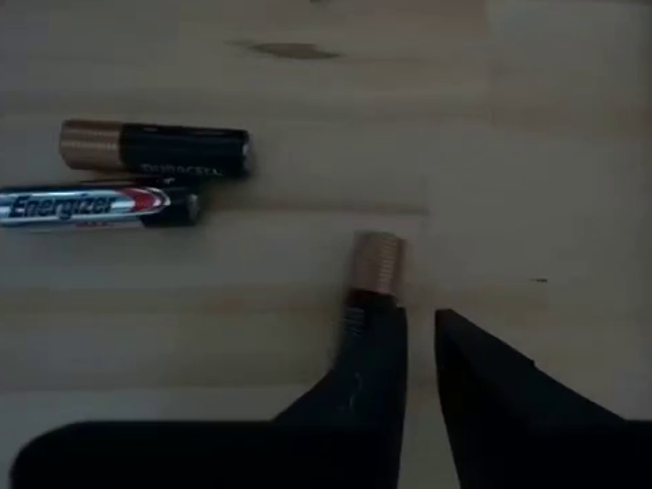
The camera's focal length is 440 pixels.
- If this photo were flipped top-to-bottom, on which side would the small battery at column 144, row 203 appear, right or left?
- left
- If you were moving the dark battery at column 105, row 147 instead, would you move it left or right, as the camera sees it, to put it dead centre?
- right
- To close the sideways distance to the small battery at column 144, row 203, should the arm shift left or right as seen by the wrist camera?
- left
